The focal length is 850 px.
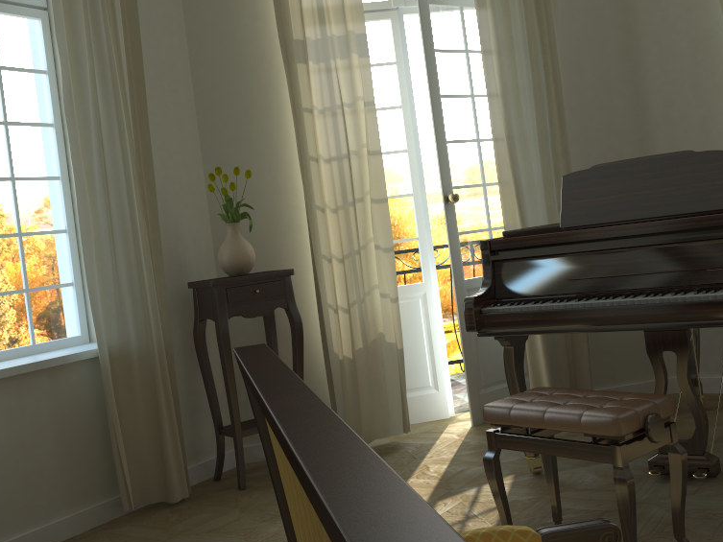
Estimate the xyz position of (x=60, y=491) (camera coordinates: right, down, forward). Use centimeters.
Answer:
(-143, 105, 402)

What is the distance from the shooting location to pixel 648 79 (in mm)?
5496

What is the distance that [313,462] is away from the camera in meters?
0.59

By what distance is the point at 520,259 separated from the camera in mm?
4014

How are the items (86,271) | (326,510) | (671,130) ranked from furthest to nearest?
1. (671,130)
2. (86,271)
3. (326,510)

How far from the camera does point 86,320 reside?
4.59 metres

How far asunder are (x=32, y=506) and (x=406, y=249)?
109 inches

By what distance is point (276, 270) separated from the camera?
16.7 ft

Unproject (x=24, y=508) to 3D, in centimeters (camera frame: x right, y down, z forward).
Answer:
(-154, 109, 385)

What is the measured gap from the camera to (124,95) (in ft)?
14.1

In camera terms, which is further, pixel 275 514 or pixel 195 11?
pixel 195 11

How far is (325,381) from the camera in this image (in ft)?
17.0

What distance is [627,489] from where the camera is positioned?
2822mm

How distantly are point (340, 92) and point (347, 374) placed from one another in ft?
5.43

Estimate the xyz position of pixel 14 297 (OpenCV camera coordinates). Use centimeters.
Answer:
(-176, 14, 424)

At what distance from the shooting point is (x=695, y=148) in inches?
212

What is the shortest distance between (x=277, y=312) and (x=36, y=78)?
6.23 ft

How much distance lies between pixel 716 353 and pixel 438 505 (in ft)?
8.15

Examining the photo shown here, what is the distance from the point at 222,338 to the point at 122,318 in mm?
536

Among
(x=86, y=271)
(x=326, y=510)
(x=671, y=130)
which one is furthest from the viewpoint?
(x=671, y=130)

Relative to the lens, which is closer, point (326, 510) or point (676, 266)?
point (326, 510)

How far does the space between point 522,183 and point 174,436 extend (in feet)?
8.19

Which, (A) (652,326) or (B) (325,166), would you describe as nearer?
(A) (652,326)
